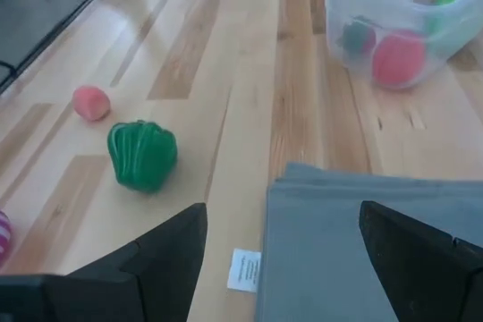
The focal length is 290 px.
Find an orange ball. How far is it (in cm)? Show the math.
Location: (91, 102)
Opposite edges: (78, 114), (102, 91)
Size in the image = sqrt((102 - 78)^2 + (114 - 91)^2) = 33 px
Physical size: about 3.1 cm
Distance = focal length * physical size / size in the image = 290 * 3.1 / 33 = 27.2 cm
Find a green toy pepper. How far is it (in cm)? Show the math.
Location: (141, 143)
Opposite edges: (142, 121), (142, 191)
Size in the image = 191 - 121 = 70 px
Physical size: about 5.4 cm
Distance = focal length * physical size / size in the image = 290 * 5.4 / 70 = 22.4 cm
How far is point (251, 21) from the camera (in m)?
0.388
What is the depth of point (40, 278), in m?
0.036
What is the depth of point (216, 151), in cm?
24.7
